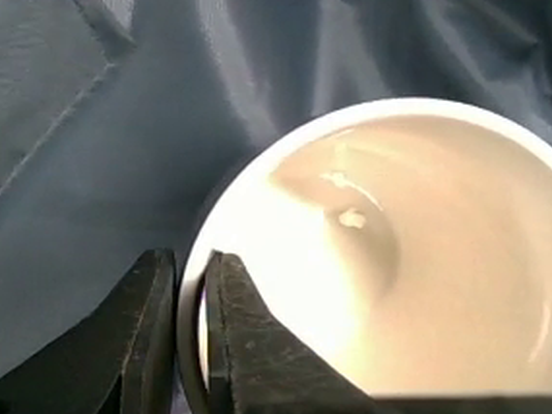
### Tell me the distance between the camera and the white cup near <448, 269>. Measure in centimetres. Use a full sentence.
In this image, the depth of the white cup near <448, 269> is roughly 18.1 cm.

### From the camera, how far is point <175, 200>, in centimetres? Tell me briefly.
The distance from the camera to point <175, 200> is 24.3 cm.

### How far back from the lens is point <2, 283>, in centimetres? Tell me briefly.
Point <2, 283> appears at a camera distance of 22.6 cm.

